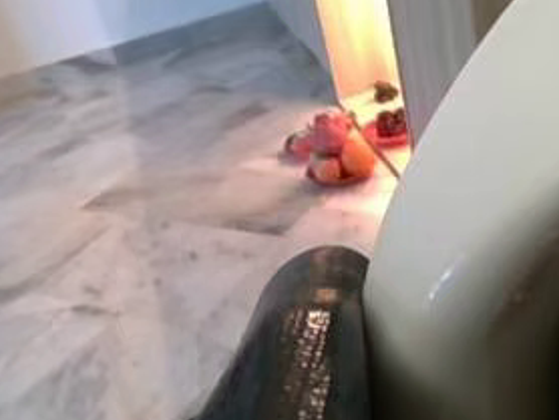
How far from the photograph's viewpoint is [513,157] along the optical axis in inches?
2.46

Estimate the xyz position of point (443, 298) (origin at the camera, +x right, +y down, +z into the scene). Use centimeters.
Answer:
(1.3, 0.7, 6.6)

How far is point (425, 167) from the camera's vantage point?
0.071 m

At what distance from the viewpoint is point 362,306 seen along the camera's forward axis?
75 mm

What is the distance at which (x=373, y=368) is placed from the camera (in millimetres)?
74

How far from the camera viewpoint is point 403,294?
6.9 centimetres

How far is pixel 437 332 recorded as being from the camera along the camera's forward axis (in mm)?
67

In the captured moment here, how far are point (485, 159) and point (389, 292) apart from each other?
1.5 centimetres

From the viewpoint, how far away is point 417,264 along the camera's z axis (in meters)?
0.068

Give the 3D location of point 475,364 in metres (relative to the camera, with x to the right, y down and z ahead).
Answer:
(0.017, 0.013, 0.068)

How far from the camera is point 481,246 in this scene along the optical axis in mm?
63

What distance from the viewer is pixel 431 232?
0.221 ft

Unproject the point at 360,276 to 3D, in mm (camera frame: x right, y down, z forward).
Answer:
(8, 6, 78)

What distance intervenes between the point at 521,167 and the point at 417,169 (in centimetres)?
1.2
